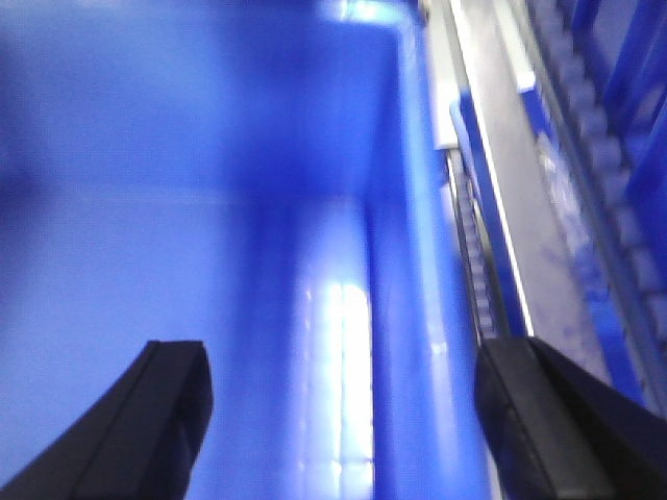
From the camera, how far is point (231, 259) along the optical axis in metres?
0.380

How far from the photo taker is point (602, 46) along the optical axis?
17.97 inches

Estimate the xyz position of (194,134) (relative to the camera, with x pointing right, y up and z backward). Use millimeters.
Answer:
(-99, 70, -368)

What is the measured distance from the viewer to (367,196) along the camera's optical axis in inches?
15.88

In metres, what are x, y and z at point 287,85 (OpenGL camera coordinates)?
(-0.031, 0.097, -0.341)

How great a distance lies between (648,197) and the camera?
14.76 inches

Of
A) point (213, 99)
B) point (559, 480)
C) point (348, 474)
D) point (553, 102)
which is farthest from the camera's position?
point (553, 102)

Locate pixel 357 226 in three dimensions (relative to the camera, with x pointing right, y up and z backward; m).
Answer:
(0.019, 0.006, -0.408)

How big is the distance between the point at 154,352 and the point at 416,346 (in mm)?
135

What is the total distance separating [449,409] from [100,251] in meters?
0.290

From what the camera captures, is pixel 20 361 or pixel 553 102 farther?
pixel 553 102

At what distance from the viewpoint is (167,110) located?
0.350 metres

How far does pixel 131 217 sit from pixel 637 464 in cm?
38.9

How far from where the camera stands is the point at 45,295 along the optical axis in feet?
1.177

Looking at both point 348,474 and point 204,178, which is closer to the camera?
point 348,474

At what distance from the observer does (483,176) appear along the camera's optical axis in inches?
16.10

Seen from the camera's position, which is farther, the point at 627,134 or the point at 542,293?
the point at 627,134

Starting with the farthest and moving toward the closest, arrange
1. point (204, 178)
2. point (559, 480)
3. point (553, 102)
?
point (553, 102), point (204, 178), point (559, 480)

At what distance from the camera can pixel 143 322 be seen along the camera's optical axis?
0.348 meters

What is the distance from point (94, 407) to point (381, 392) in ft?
0.813

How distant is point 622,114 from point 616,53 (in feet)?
0.166

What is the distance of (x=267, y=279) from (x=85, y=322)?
4.80 inches

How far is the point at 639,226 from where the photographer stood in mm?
391
